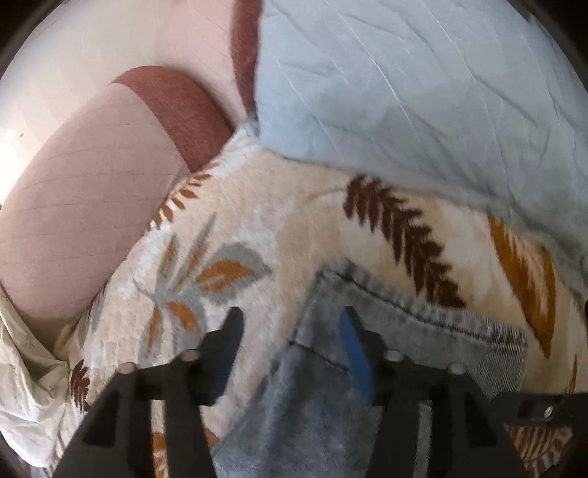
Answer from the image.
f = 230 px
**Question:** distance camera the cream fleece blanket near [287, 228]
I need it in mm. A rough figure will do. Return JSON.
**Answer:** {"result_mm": 153}

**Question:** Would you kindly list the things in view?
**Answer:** Leaf-print blanket, grey cloth, pale blue quilted item, pinkish-beige cushion, black gripper

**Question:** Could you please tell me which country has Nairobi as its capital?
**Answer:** Kenya

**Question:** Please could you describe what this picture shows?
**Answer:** A black gripper reaches towards a crumpled grey cloth lying on a cream, leaf-patterned blanket, with a pinkish-beige cushion and a pale blue quilted item behind it.

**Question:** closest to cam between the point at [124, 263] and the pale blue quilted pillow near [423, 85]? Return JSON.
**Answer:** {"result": "pale blue quilted pillow near [423, 85]"}

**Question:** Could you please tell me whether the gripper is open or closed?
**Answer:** The gripper is open.

